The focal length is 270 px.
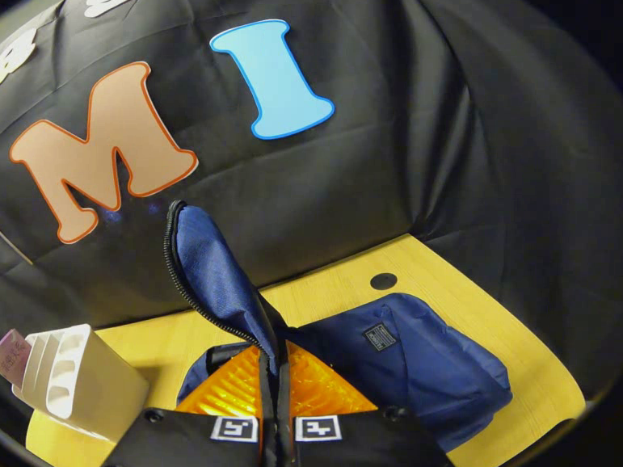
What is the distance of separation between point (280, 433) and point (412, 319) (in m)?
0.333

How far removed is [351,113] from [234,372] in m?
0.456

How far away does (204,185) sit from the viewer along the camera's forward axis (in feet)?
1.301

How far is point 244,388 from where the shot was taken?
0.088 metres

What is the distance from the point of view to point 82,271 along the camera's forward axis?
1.282 ft

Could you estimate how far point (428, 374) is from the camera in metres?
0.268

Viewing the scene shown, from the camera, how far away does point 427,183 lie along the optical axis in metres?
0.515

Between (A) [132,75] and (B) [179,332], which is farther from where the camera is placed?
(B) [179,332]

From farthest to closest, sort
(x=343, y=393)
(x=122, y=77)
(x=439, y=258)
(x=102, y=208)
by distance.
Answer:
(x=439, y=258), (x=102, y=208), (x=122, y=77), (x=343, y=393)

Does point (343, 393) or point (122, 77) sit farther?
point (122, 77)

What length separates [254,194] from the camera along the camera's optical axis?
1.410 feet

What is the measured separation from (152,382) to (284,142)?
591 millimetres

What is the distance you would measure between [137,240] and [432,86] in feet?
2.260

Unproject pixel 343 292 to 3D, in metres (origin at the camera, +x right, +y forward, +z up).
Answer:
(0.061, 0.475, -0.124)

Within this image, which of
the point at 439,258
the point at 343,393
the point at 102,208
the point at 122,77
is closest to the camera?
the point at 343,393

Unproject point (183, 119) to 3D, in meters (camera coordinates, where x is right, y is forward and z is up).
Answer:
(-0.198, 0.338, 0.209)

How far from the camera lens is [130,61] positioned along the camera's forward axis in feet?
0.830

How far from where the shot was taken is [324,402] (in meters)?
0.083

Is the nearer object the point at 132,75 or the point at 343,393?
the point at 343,393

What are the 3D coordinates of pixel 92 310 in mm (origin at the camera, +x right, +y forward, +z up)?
(-551, 455, -227)

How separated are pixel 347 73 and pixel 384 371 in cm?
53.9

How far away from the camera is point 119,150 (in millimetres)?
316

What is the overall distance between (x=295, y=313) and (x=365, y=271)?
0.168 metres
